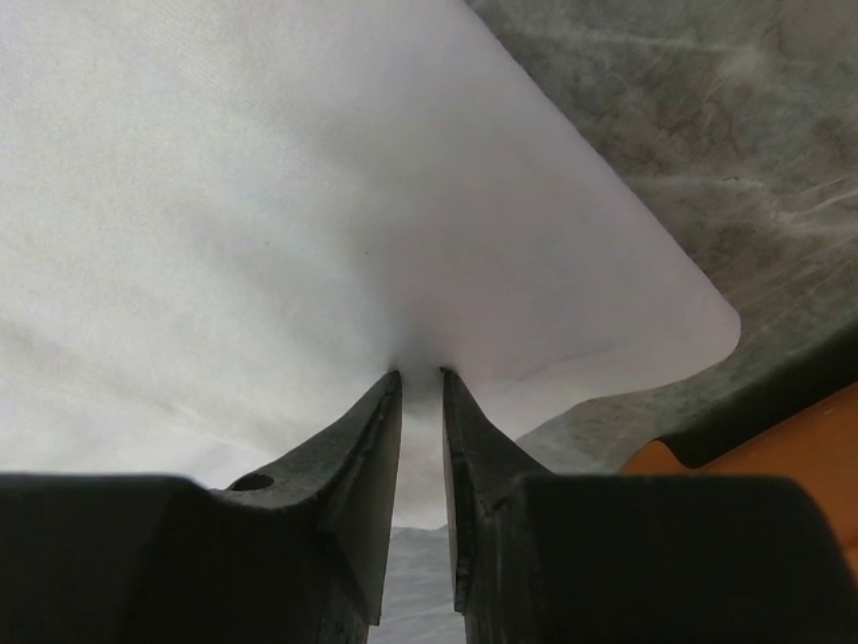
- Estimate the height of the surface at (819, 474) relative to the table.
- 4.0 centimetres
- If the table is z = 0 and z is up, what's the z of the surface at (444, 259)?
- 0.0 centimetres
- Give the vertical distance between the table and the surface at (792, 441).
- 2.7 centimetres
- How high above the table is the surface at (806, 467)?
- 3.7 centimetres
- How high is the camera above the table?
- 9.4 centimetres
